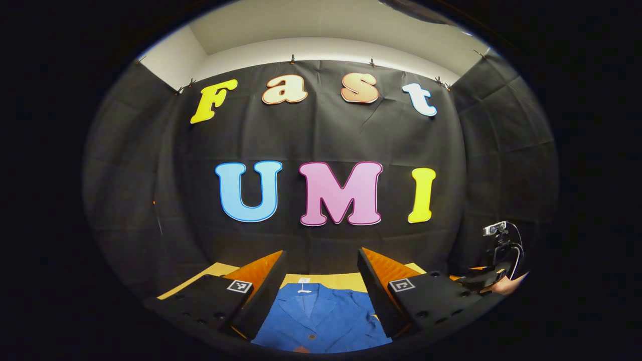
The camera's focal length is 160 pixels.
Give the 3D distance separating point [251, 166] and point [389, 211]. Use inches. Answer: 25.8 inches.
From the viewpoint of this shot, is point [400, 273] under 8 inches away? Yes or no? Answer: Yes.
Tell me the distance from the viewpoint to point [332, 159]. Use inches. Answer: 25.6 inches.
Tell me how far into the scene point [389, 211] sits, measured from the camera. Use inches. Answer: 25.8 inches.
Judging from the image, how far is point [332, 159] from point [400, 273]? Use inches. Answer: 23.4 inches.
